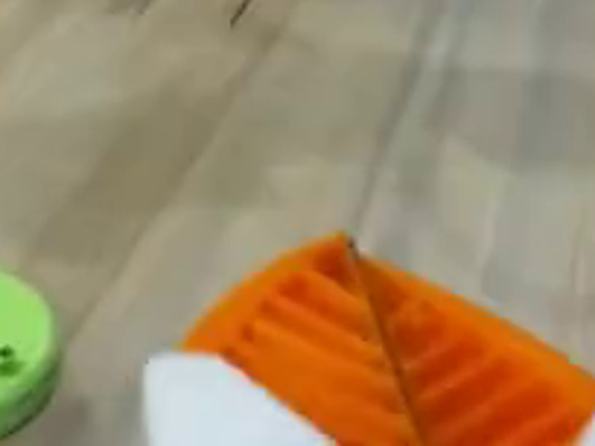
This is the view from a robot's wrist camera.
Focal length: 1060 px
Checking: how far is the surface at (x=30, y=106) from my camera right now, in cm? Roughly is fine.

About 57 cm

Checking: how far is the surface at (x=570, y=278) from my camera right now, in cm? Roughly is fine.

About 48 cm

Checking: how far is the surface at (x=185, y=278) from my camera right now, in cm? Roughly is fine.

About 46 cm

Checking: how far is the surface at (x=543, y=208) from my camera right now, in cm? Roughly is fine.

About 53 cm

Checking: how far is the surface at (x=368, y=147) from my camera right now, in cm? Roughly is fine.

About 56 cm

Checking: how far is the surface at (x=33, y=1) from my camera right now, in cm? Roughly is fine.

About 69 cm

